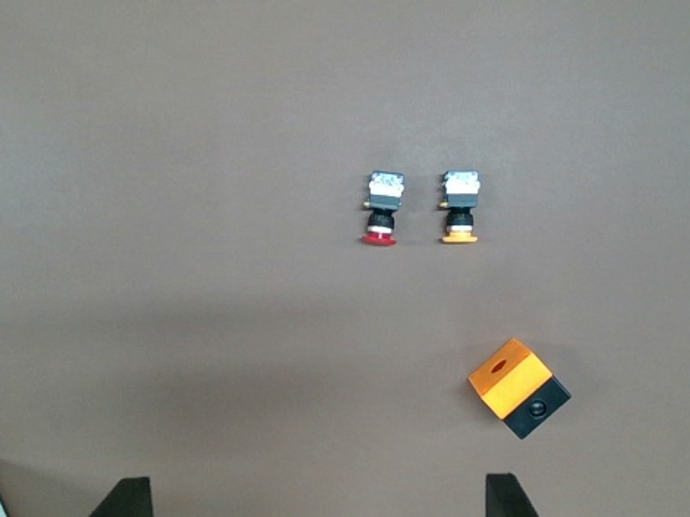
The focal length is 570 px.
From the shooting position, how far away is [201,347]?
2.163 feet

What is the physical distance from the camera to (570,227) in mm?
636

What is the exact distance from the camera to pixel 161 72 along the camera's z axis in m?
0.635

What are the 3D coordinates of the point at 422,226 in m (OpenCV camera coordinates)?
(0.088, -0.036, 0.641)

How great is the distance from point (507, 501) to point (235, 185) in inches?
21.86

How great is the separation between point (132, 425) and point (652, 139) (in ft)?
2.238

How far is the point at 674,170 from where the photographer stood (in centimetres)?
62.8

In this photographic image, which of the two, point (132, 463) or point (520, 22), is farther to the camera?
point (132, 463)

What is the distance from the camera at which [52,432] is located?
0.671 metres

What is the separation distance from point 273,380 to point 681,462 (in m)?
0.496

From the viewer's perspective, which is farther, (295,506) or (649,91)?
(295,506)

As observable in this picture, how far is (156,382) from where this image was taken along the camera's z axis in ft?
2.178

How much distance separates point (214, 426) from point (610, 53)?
0.617 m

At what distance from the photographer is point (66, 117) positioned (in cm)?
64.2

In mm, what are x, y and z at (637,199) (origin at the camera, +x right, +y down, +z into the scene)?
(330, -66, 632)

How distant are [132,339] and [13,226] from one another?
0.185m

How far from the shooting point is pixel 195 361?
66.1 cm

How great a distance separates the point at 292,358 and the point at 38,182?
350 mm

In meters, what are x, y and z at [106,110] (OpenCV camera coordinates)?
(-0.266, -0.165, 0.640)

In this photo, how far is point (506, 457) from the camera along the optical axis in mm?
661
